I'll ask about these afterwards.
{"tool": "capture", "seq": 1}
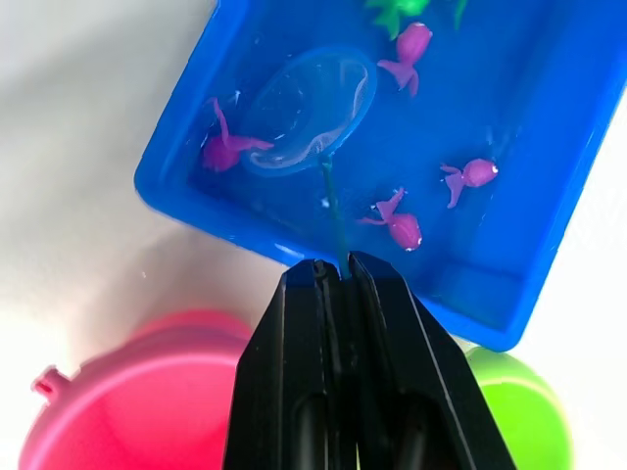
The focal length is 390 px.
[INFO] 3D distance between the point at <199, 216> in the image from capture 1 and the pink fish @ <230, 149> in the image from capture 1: 59 millimetres
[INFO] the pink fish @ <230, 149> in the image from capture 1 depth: 197 millimetres
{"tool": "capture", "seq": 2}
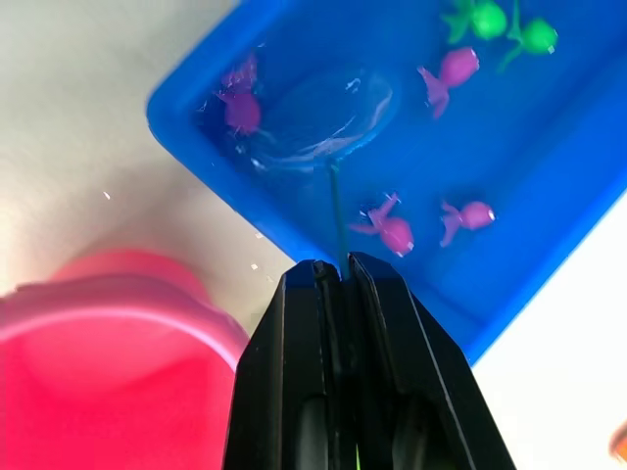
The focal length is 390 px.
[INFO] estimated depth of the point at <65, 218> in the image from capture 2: 180 millimetres
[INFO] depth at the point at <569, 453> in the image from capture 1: 209 millimetres
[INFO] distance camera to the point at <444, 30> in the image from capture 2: 198 millimetres
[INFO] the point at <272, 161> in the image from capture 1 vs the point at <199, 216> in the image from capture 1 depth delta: 51 millimetres
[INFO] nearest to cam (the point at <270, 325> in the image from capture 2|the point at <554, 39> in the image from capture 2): the point at <270, 325> in the image from capture 2
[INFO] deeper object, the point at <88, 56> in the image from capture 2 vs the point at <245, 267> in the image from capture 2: the point at <245, 267> in the image from capture 2
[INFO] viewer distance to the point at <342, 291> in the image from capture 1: 79 millimetres
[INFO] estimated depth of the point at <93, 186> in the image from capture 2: 181 millimetres
